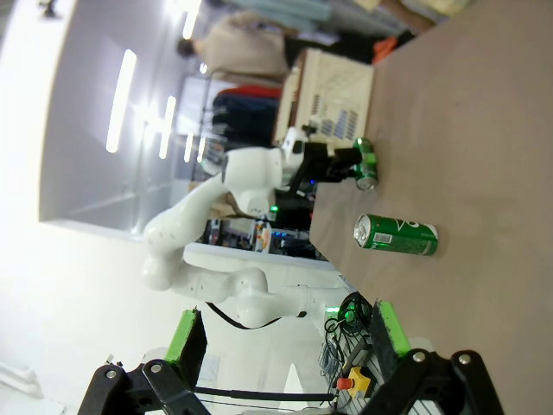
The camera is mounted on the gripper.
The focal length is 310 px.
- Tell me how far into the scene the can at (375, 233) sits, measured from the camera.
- roughly 430mm
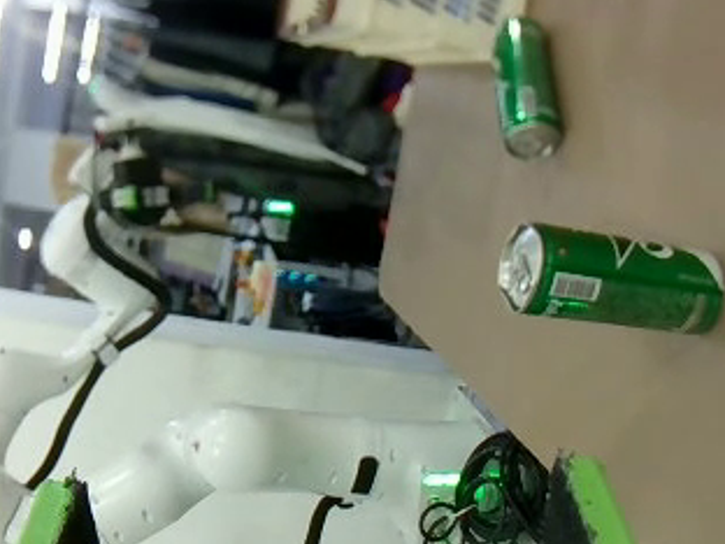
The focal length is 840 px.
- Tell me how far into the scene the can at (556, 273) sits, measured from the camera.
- roughly 431mm
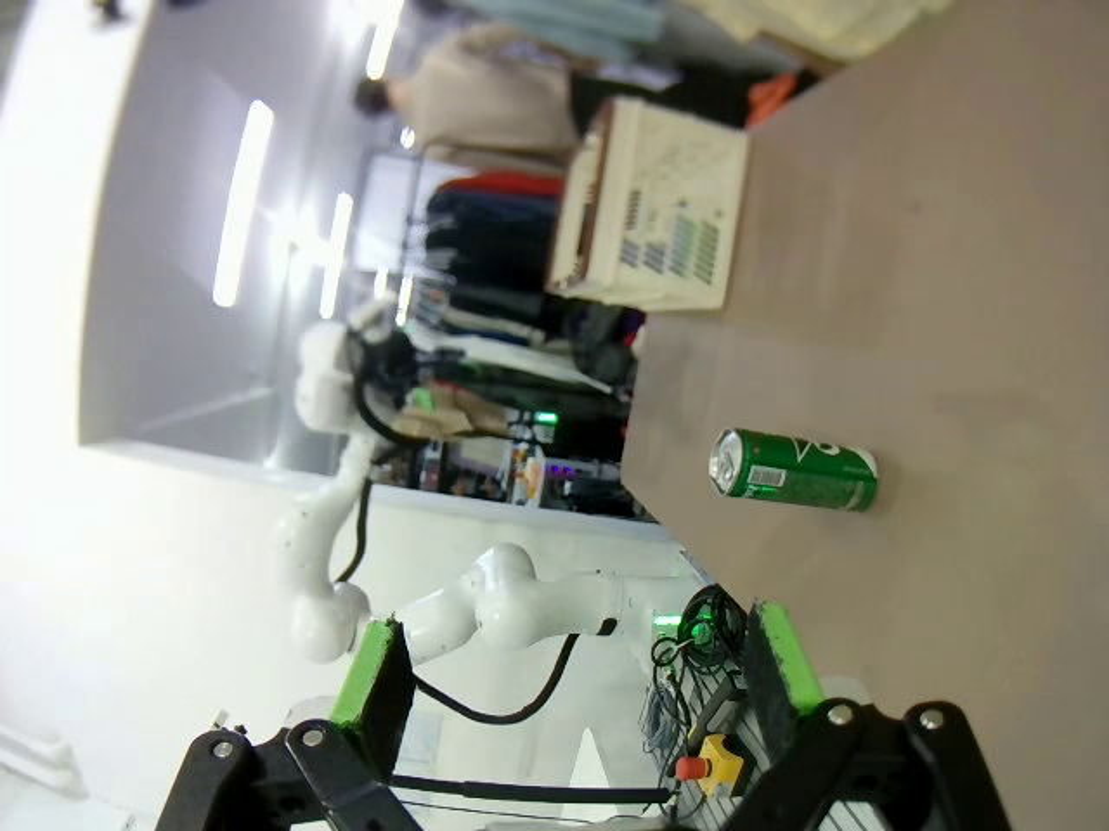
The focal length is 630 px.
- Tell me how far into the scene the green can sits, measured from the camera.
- roughly 431mm
